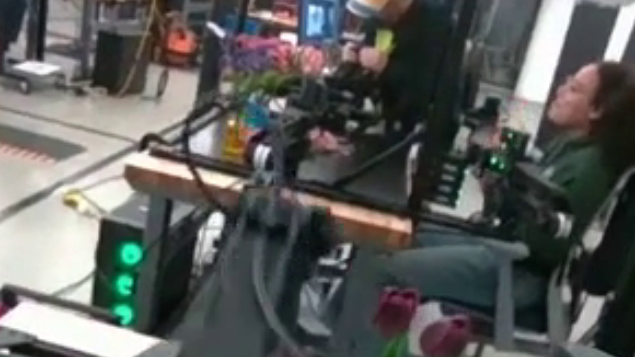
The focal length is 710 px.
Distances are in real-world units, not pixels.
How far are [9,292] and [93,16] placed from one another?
422.4cm

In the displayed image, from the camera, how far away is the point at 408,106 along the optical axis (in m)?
2.560

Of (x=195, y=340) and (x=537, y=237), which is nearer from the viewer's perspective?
(x=195, y=340)

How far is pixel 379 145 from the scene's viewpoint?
99.34 inches

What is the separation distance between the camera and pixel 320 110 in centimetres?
206.6

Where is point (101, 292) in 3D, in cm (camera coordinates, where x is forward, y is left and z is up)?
(252.9, 78.0, -41.4)

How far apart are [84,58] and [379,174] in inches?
167.95

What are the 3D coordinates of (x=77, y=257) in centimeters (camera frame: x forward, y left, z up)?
(326.4, 111.3, -36.9)

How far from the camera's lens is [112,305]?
8.212 feet

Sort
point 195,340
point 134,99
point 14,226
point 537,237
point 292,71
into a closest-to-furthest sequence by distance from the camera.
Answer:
point 195,340
point 537,237
point 292,71
point 14,226
point 134,99

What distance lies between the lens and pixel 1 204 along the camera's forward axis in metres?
3.667

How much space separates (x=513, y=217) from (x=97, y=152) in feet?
11.603

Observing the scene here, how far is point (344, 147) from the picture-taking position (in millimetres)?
2418

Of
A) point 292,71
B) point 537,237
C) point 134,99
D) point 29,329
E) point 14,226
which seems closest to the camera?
point 29,329

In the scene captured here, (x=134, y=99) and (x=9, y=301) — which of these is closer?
(x=9, y=301)

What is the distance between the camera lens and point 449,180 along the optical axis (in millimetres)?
2279

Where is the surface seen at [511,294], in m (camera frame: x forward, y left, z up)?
(1.948, -0.538, -0.324)

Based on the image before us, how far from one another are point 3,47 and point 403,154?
4.342 meters

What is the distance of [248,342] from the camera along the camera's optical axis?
416 mm

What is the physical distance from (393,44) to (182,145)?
2.938 feet

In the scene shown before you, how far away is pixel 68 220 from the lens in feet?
12.024

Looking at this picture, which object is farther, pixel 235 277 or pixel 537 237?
pixel 537 237

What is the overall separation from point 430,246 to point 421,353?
1.512m
